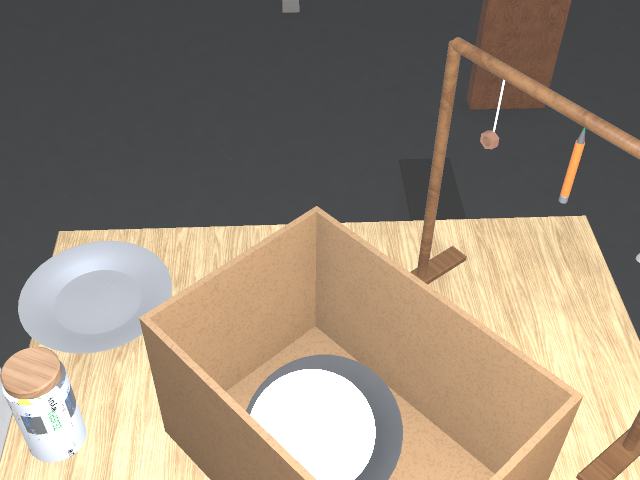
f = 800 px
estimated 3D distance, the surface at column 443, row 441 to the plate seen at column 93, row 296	53.5 cm
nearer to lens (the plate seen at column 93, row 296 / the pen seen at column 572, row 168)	the pen
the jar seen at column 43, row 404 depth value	88.5 cm
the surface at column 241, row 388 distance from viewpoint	104.6 cm
